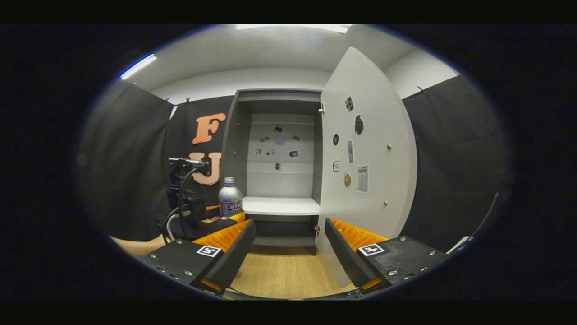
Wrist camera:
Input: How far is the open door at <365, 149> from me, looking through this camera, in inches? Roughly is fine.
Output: Around 9 inches.
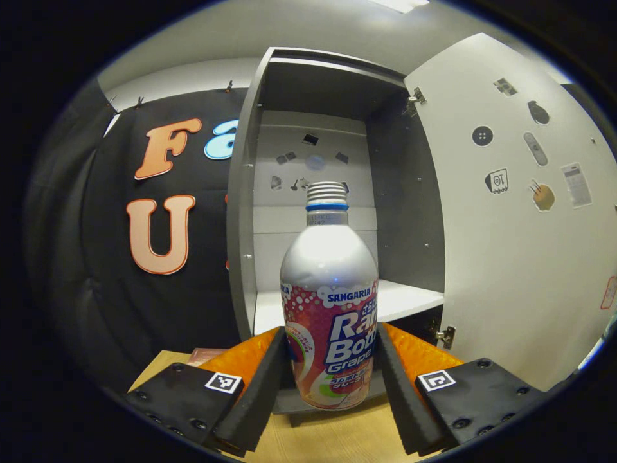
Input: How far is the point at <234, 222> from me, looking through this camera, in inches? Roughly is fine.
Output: Around 9 inches.
